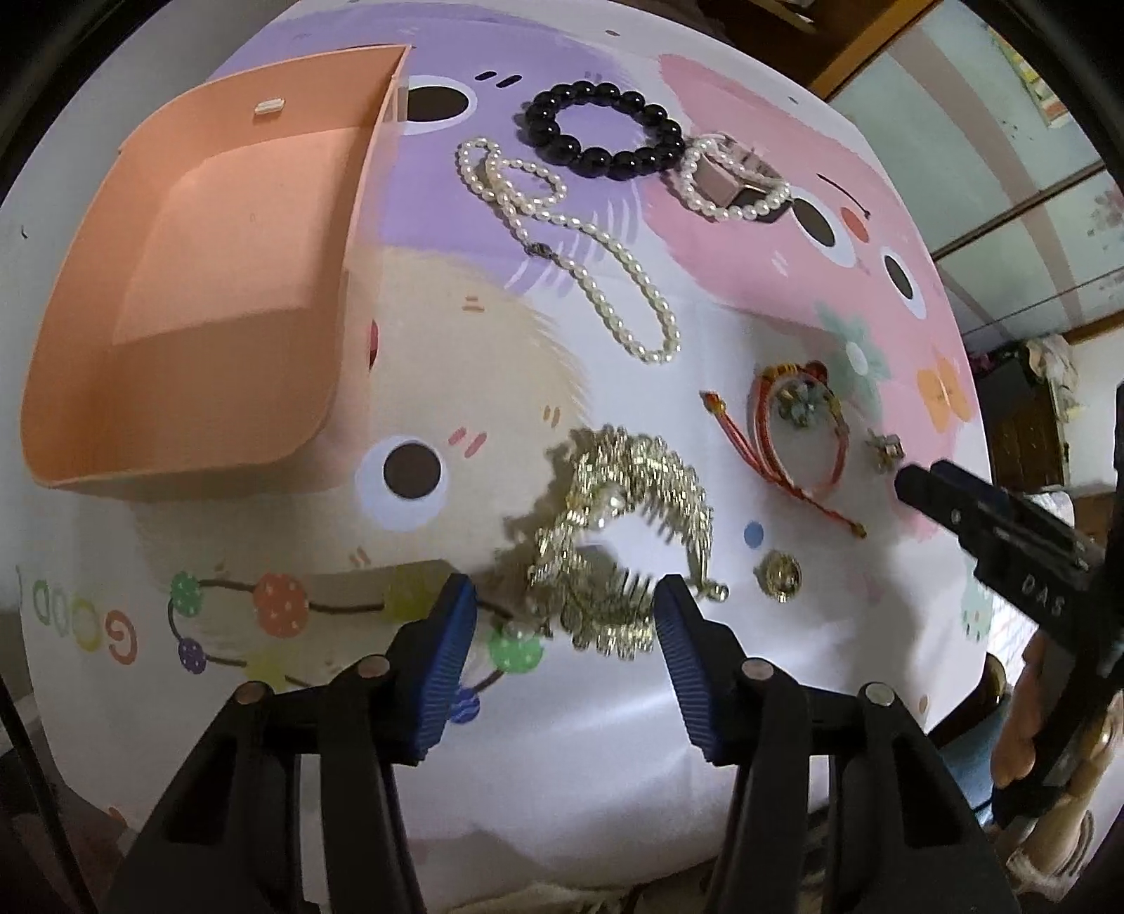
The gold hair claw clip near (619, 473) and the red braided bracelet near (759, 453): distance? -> 6.6 centimetres
